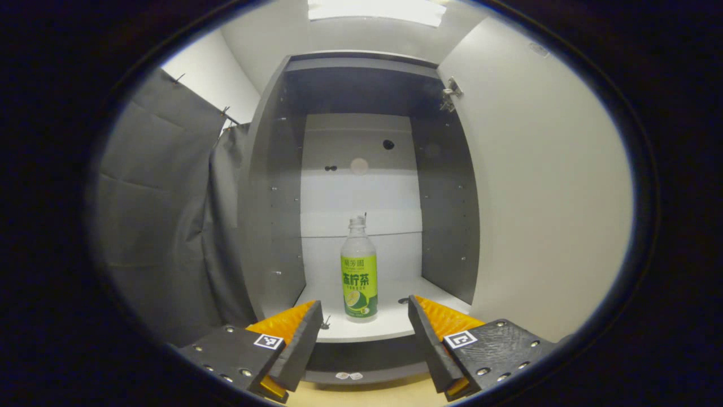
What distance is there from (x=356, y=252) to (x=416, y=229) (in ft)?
1.025

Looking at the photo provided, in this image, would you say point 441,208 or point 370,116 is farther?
point 370,116

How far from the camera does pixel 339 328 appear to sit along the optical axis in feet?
0.851

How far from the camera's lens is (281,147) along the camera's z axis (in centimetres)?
34.0

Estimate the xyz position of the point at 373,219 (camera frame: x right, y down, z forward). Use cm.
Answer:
(3.9, 4.6, 53.0)

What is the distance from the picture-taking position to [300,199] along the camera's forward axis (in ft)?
1.689

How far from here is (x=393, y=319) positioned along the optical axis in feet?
0.938

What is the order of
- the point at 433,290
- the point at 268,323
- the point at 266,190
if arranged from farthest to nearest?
1. the point at 433,290
2. the point at 266,190
3. the point at 268,323

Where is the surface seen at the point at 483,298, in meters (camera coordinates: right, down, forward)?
(0.220, 0.187, 0.226)

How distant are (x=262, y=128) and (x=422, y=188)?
18.39 inches

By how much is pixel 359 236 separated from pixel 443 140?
0.331 metres

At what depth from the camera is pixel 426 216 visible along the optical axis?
0.511m

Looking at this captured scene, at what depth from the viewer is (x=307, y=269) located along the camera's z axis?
49.1 cm

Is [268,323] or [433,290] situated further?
[433,290]

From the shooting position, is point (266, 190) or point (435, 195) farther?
point (435, 195)

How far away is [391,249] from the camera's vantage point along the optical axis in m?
0.525

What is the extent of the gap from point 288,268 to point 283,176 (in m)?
0.232

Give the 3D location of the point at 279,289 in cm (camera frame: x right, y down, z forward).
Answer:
(-15.2, 17.8, 28.0)

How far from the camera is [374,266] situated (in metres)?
0.292

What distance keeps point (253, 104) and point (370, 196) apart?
236.9 centimetres

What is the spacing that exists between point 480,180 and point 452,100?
21.2cm

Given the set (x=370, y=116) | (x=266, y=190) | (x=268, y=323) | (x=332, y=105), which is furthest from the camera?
(x=370, y=116)

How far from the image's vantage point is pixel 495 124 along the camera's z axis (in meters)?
0.204
